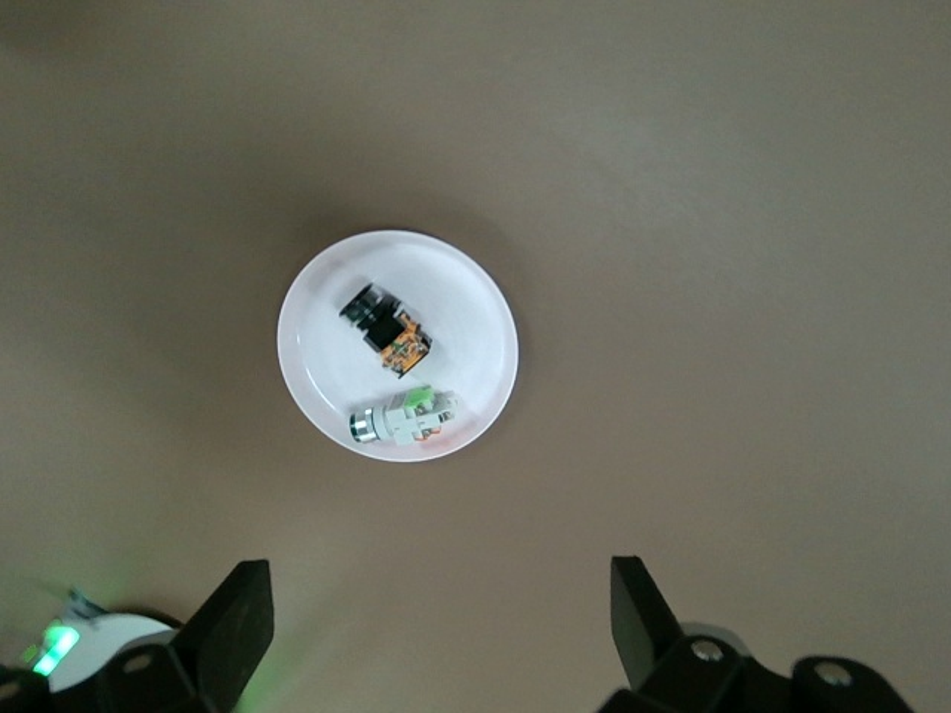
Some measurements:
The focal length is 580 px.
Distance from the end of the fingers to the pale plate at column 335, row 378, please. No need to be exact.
Approximately 0.31 meters.
